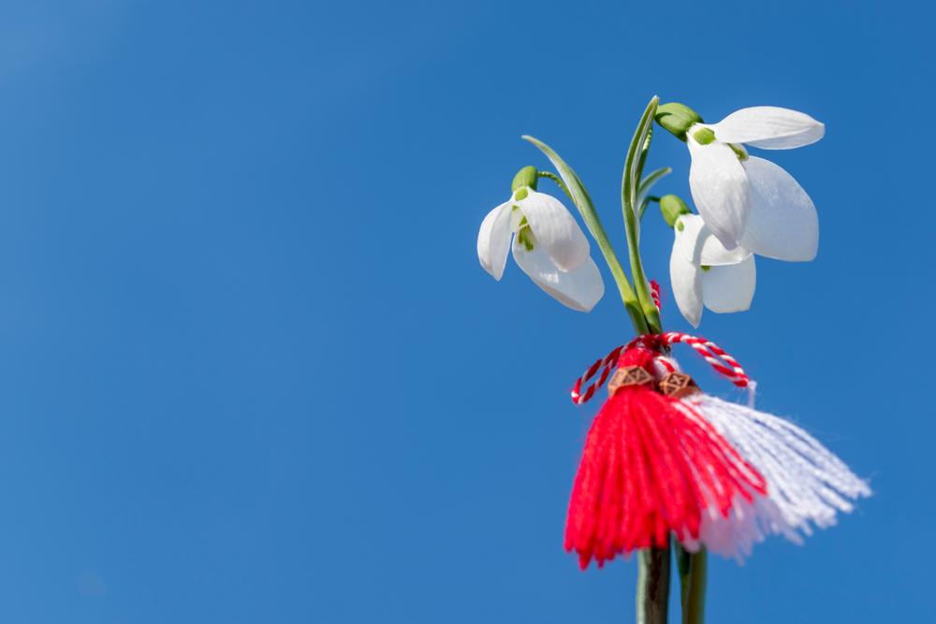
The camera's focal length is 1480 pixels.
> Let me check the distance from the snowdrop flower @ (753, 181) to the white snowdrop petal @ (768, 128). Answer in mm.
11 mm.
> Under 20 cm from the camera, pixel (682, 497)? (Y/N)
N.
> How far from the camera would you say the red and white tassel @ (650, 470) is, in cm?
25.1 cm.
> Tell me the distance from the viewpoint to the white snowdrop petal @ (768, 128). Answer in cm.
27.8 cm.
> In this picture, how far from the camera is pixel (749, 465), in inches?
9.8 in.
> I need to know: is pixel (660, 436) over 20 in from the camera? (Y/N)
N.
